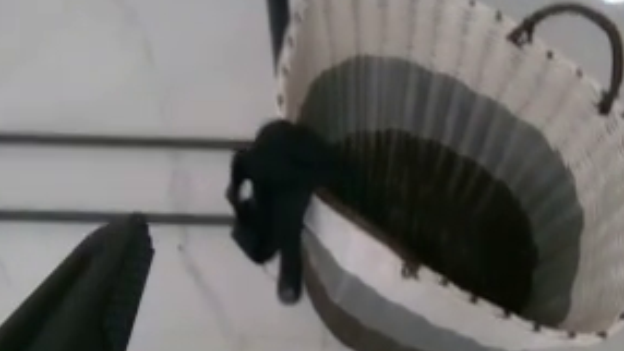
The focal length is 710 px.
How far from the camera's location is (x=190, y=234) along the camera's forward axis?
1.193m

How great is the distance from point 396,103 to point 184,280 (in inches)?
17.49

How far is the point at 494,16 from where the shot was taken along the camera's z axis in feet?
2.735

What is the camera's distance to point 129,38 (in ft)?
4.463

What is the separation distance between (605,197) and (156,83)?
825 mm

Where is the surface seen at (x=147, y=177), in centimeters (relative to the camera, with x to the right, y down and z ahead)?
(-27.9, 0.7, 123.8)

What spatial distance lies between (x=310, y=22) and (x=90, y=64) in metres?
0.607

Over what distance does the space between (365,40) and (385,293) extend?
13.87 inches

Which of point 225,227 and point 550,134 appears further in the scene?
point 225,227

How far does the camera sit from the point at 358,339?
1026mm

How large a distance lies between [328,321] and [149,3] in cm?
71.4

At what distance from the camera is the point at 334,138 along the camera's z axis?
1.079m

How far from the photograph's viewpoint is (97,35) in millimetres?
1362

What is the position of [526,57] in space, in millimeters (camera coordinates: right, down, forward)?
(257, -139, 842)

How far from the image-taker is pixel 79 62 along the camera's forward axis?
4.389 feet

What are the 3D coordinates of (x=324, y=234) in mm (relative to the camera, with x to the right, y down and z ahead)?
(14, 65, 764)

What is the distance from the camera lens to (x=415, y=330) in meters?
0.877

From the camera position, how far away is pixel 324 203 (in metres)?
0.688

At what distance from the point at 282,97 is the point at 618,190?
0.390 m
